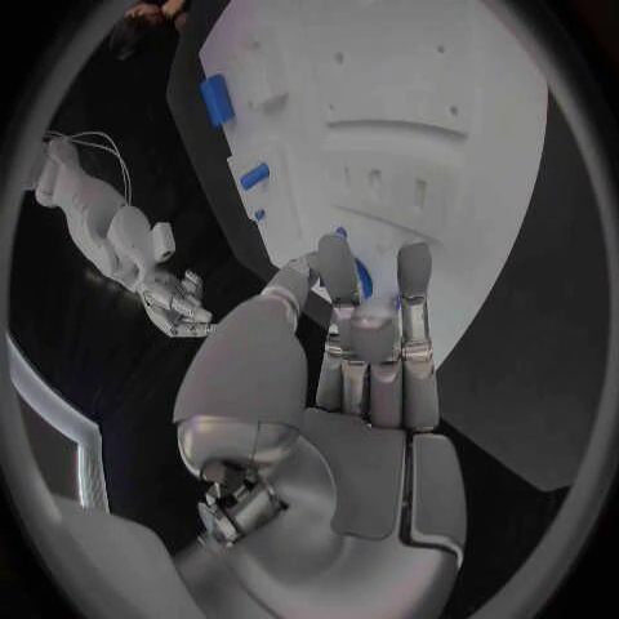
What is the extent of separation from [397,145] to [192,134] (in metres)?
0.495

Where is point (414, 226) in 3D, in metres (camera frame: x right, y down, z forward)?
(0.079, -0.053, 0.120)

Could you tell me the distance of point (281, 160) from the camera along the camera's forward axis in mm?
173

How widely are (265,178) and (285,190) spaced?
0.032 meters

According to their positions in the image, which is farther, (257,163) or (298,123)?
(257,163)

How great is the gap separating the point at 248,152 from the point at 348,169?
0.536ft

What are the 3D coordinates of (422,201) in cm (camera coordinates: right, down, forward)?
(7.9, -6.3, 10.5)

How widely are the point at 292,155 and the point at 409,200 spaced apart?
127mm

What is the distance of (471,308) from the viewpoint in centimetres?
12.3

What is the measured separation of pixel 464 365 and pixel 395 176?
7.46 inches

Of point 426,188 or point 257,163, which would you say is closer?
point 426,188

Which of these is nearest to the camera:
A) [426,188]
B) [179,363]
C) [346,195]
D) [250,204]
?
[426,188]

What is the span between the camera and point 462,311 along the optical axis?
132mm

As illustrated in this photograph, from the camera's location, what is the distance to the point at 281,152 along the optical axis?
167 mm

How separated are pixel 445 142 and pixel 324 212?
0.133m

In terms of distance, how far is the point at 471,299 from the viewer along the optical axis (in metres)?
0.119

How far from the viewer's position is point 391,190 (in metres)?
0.117

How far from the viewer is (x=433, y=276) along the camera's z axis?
0.448ft

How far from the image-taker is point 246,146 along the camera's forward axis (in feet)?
0.647

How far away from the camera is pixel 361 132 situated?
0.106 m

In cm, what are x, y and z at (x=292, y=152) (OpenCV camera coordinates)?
(-2.3, -13.5, 16.1)

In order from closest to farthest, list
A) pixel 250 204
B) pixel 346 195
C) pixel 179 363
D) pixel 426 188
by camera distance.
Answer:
pixel 426 188 < pixel 346 195 < pixel 250 204 < pixel 179 363

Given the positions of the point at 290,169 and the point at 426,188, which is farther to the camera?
the point at 290,169
